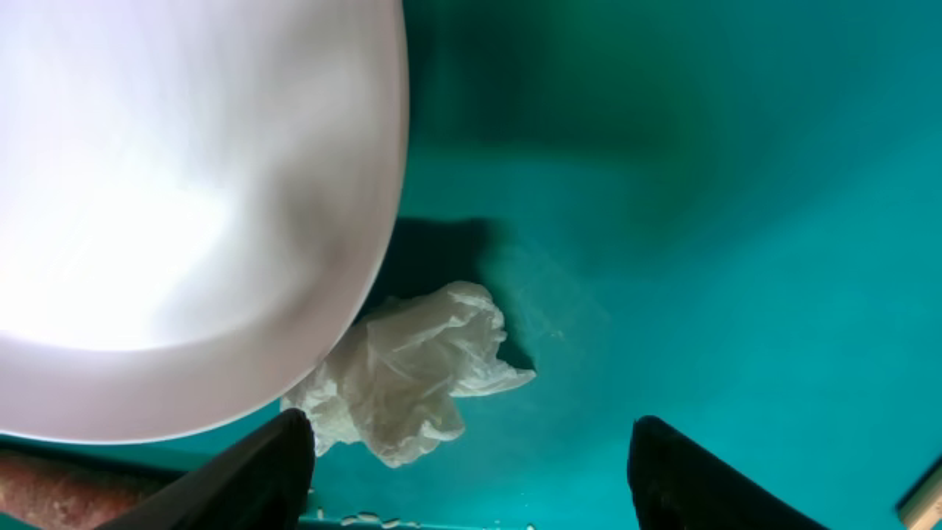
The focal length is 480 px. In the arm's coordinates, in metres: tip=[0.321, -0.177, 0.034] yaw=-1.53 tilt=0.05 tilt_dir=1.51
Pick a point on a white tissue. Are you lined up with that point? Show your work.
White tissue: at (414, 359)
Where the gripper would land: (470, 408)
Error right in the image ≈ -0.013 m
Error up in the image ≈ 0.011 m
Image right, in the arm's axes = (cos(yaw), sin(yaw)) = (cos(-1.53), sin(-1.53)) = (0.041, -0.999)
Image up, in the arm's axes = (-sin(yaw), cos(yaw)) = (0.999, 0.041)
Move = error right × image right + error up × image up = -0.013 × (0.041, -0.999) + 0.011 × (0.999, 0.041) = (0.010, 0.013) m
Goal = tip + move = (0.321, -0.177) + (0.010, 0.013) = (0.331, -0.164) m
Length of the move = √(0.010² + 0.013²) = 0.016 m
Lined up (within 0.02 m)? 0.016 < 0.02, so yes
